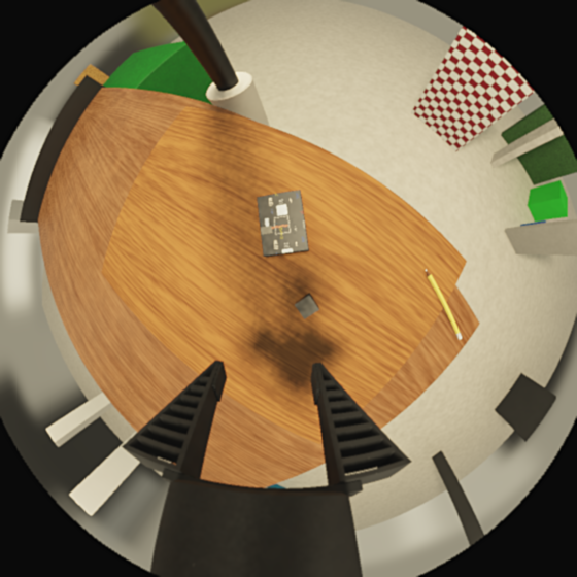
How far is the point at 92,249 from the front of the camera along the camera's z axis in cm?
30.5

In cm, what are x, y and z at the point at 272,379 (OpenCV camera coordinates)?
(-2.4, 13.8, 27.5)

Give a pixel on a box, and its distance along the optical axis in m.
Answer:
(282, 224), 0.225 m

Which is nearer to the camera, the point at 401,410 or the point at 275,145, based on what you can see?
the point at 275,145

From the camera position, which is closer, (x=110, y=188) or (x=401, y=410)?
(x=401, y=410)

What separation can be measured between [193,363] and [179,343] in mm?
40

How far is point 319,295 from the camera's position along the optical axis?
0.251 m

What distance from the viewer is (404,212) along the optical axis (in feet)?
0.731

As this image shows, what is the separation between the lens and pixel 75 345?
374 mm

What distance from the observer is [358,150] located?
3.315ft

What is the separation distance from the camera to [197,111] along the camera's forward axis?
0.774ft

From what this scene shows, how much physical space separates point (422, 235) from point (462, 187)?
4.890 ft

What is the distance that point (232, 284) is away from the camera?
264 millimetres

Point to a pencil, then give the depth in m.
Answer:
(444, 304), 0.223 m

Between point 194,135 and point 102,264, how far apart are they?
340mm

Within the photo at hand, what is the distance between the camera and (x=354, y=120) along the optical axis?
38.30 inches

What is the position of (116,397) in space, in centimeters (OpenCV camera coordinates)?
(-51.0, 32.3, 35.8)

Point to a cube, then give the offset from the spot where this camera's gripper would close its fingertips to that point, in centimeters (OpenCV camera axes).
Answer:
[307, 306], offset (3.7, -3.6, 10.5)

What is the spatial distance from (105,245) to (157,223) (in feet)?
0.611

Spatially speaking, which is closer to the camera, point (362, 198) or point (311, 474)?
point (362, 198)
